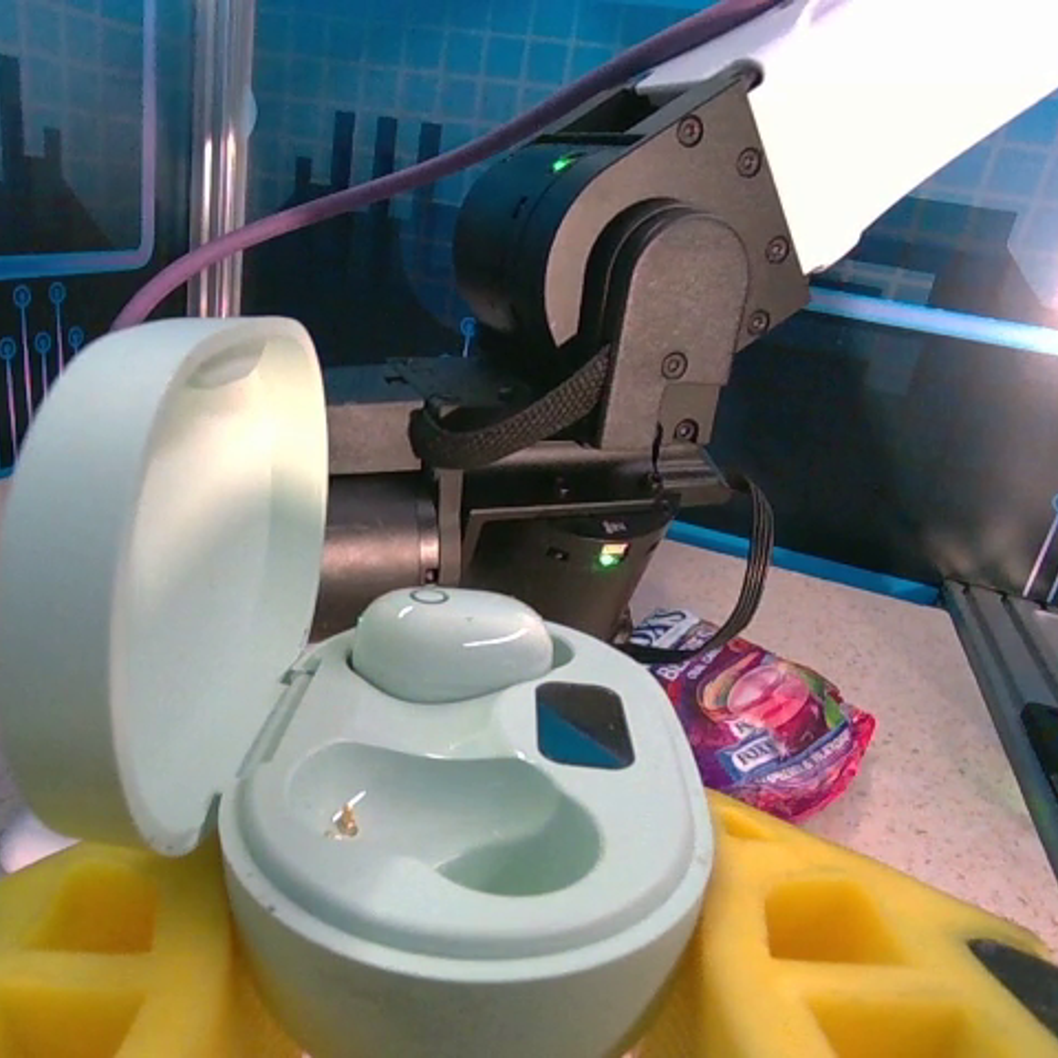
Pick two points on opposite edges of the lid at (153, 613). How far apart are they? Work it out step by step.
True size ≈ 3.8 cm
Edges: (128, 842), (185, 321)
Size in pixels = √((185 - 128)² + (842 - 321)²) = 524 px
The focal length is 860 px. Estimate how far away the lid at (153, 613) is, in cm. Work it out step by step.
Depth = focal length · true size / size in pixels = 860 · 3.8 / 524 = 6.2 cm
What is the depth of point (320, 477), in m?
0.099
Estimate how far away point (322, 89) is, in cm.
78.5
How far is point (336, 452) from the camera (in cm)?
20.4
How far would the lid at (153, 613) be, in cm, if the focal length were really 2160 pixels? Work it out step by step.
Depth = focal length · true size / size in pixels = 2160 · 3.8 / 524 = 15.7 cm
